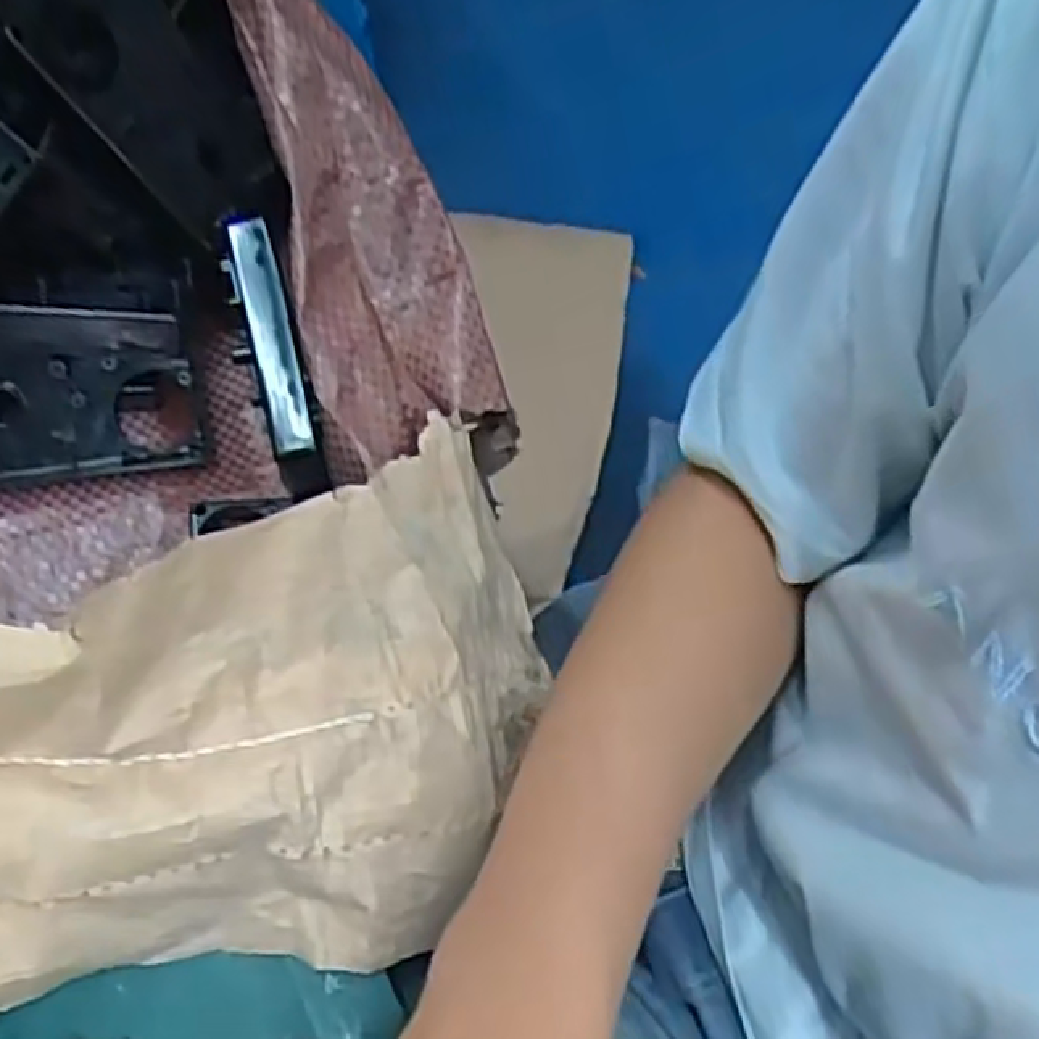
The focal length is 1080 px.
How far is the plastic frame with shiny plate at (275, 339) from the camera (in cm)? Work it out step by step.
Endpoints: (237, 220), (302, 454)
Real size ≈ 9.2 cm
Apparent size = sqrt((302 - 237)^2 + (454 - 220)^2) = 243 px
Depth = focal length * real size / apparent size = 1080 * 9.2 / 243 = 40.9 cm
